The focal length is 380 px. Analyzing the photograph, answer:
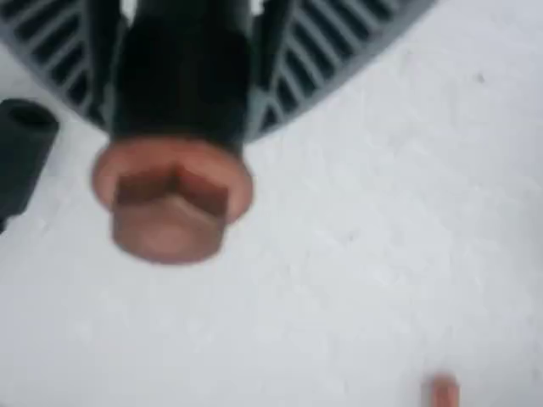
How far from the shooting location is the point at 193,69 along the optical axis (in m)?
0.11

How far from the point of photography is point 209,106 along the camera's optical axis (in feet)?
0.34

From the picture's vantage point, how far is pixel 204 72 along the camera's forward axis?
0.352 ft

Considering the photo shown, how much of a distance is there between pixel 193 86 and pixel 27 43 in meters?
0.04

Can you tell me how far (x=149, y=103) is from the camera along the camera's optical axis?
102 mm

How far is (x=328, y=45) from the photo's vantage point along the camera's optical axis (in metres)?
0.10

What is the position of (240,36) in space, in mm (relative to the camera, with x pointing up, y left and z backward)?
(49, 8, -118)

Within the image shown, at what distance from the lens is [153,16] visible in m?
0.11

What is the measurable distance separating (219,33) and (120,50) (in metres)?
0.03

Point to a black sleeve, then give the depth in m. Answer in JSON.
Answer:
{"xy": [180, 76], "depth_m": 0.105}

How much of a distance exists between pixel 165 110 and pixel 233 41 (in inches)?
1.30

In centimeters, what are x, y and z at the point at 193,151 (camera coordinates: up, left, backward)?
(1.2, 1.9, -9.8)

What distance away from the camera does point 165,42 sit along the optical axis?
4.27 inches

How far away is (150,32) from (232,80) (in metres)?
0.03

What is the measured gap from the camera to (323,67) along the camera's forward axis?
10.0cm
